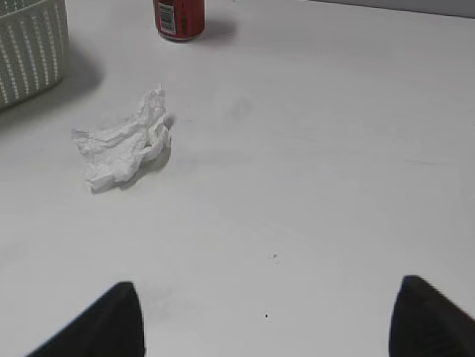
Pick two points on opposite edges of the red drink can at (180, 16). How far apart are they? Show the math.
Real size ≈ 5.4 cm
Endpoints: (155, 16), (204, 16)
Size in the image = 204 − 155 = 49 px
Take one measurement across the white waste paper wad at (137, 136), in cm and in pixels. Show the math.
Real size ≈ 8.2 cm
Endpoints: (86, 162), (165, 122)
Size in the image = √((165 − 86)² + (162 − 122)²) = 89 px
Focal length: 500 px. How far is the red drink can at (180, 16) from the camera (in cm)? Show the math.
Distance = focal length × real size ÷ size in the image = 500 × 5.4 ÷ 49 = 55.1 cm
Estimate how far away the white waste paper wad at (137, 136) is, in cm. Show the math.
Distance = focal length × real size ÷ size in the image = 500 × 8.2 ÷ 89 = 46.1 cm
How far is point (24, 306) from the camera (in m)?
0.349
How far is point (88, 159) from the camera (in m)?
0.435
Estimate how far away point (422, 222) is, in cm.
42.5
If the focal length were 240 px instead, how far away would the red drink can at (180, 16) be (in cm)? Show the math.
Distance = focal length × real size ÷ size in the image = 240 × 5.4 ÷ 49 = 26.4 cm
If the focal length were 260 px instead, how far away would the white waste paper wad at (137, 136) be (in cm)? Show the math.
Distance = focal length × real size ÷ size in the image = 260 × 8.2 ÷ 89 = 24.0 cm
